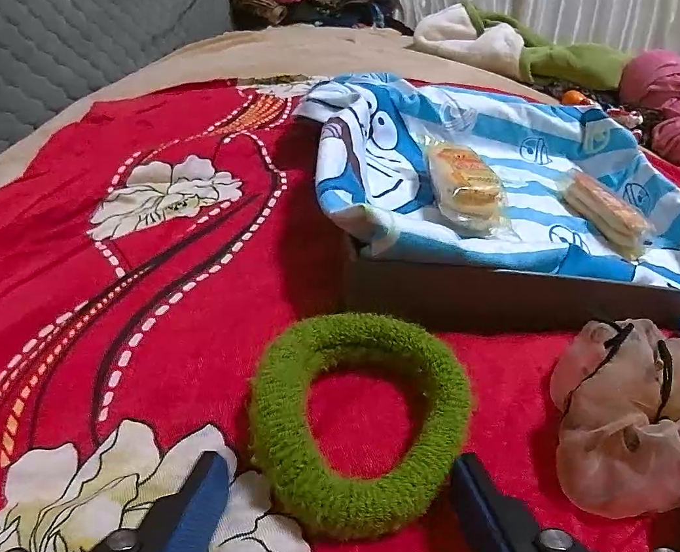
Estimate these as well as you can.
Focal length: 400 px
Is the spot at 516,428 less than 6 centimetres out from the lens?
No.
